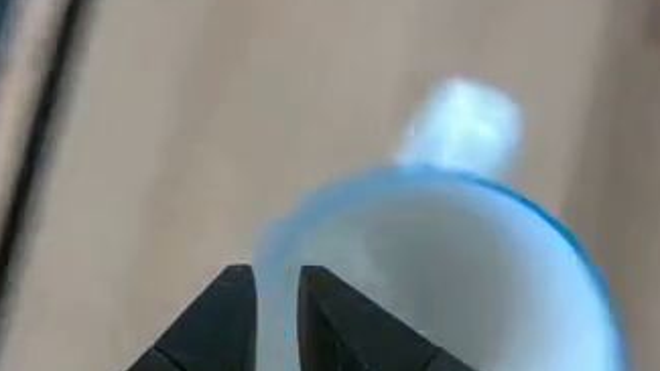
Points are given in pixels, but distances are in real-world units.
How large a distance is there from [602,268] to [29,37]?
271mm

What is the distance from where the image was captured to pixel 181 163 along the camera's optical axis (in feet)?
0.81

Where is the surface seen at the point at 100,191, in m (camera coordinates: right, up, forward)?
(-0.088, -0.002, 0.241)

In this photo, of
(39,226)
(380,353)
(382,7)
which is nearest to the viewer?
(380,353)

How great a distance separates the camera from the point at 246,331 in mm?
79

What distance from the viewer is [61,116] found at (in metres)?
0.24

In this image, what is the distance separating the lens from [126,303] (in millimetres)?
239

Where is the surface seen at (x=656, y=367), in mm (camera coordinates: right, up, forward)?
(138, -78, 306)

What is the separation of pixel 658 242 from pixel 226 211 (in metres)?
0.19

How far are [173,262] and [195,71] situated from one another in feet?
0.24

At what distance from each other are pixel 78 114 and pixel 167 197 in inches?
1.88

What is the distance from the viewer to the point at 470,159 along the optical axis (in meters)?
0.26

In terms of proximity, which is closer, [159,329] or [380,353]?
[380,353]

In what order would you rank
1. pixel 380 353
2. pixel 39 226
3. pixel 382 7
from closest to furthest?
pixel 380 353 < pixel 39 226 < pixel 382 7

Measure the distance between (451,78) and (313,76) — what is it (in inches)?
2.07

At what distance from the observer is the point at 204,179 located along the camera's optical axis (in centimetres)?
24.6

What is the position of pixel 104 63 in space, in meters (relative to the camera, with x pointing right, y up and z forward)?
(-0.088, 0.047, 0.246)

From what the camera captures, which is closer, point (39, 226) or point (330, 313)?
point (330, 313)

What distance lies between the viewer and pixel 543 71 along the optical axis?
265 mm

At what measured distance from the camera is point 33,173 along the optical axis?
0.25 metres

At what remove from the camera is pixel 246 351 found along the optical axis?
7.5 cm

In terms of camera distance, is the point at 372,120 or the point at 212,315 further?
the point at 372,120

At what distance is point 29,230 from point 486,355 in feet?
0.57
